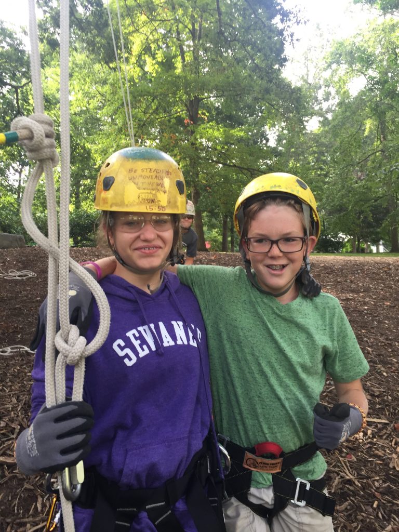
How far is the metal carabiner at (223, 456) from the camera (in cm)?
76.5
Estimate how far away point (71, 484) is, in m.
0.558
